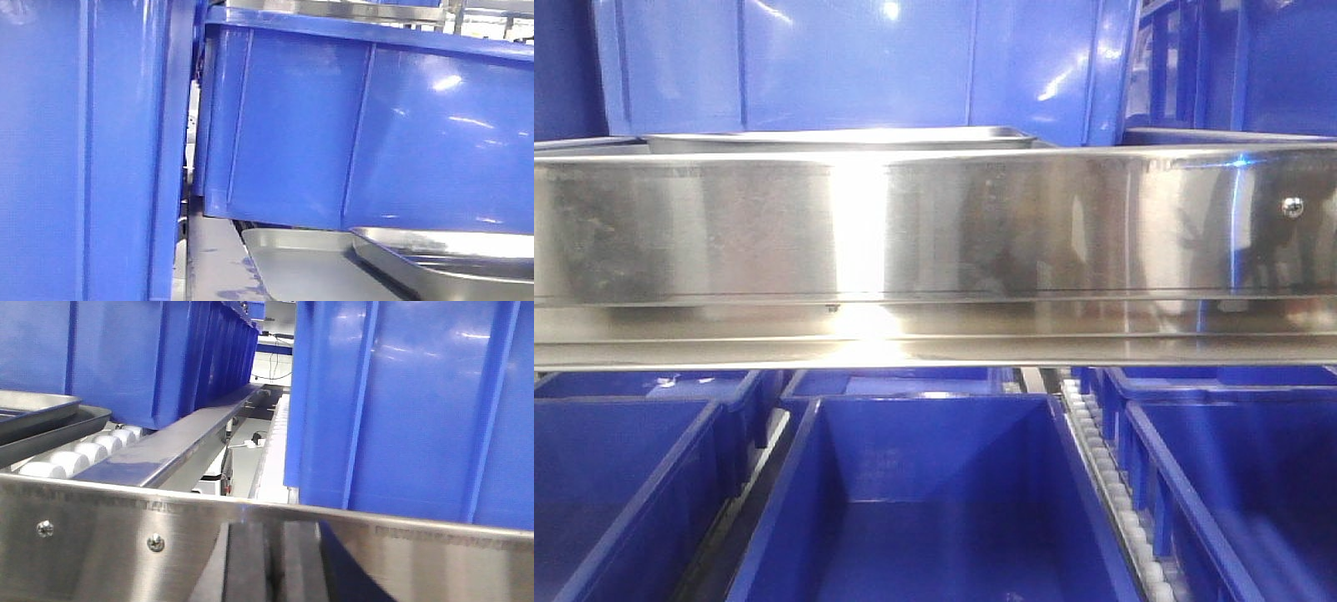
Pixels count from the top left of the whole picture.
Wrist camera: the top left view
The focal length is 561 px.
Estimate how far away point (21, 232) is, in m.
0.224
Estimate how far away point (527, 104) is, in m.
0.493
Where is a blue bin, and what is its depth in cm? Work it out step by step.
Position in the image: (380, 124)
Opposite edges: (379, 226), (400, 29)
Size in pixels = sqrt((400 - 379)**2 + (226 - 29)**2) = 198 px
Actual size ~ 16.2 cm
Distance = focal length * actual size / size in pixels = 561 * 16.2 / 198 = 45.9 cm
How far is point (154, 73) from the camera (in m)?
0.240
